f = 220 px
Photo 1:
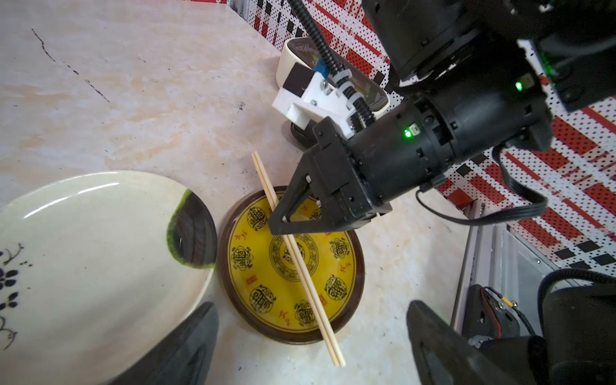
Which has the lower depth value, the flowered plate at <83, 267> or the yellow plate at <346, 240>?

Between the flowered plate at <83, 267> and the yellow plate at <346, 240>, the one more in the foreground is the flowered plate.

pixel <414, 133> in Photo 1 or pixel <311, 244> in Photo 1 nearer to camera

Of pixel <414, 133> in Photo 1 and pixel <311, 244> in Photo 1, nearest the camera position is pixel <414, 133> in Photo 1.

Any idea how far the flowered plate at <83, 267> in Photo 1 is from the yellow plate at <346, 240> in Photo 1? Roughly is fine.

The actual distance between the flowered plate at <83, 267> in Photo 1 and the yellow plate at <346, 240> in Photo 1 is close to 9 inches.

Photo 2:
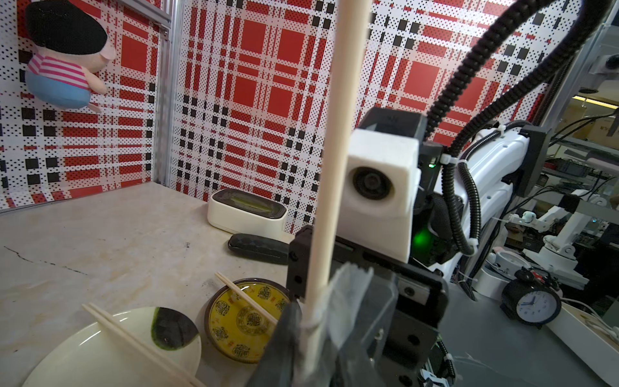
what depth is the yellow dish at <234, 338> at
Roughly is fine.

The z-distance from the camera to the yellow dish at <234, 338> is 12 inches.

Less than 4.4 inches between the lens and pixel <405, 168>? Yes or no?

yes

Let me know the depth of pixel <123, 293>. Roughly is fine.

The depth at pixel <123, 293> is 13 inches.

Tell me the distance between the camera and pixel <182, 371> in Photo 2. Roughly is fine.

In camera coordinates, pixel <182, 371> in Photo 2 has a depth of 10 inches.

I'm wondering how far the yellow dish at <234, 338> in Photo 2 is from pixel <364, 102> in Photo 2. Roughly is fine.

Between pixel <364, 102> in Photo 2 and the yellow dish at <234, 338> in Photo 2, the distance is 22 inches.

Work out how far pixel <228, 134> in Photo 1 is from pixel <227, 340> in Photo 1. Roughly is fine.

distance from pixel <228, 134> in Photo 1 to pixel <227, 340> in Photo 1 is roughly 9 inches

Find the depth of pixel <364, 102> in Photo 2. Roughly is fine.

The range from the camera to pixel <364, 102> in Photo 2 is 23 inches.

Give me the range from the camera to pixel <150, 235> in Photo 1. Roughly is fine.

The z-distance from the camera to pixel <150, 235> in Photo 1 is 7 inches.

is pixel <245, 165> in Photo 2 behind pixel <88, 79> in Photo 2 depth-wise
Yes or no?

yes

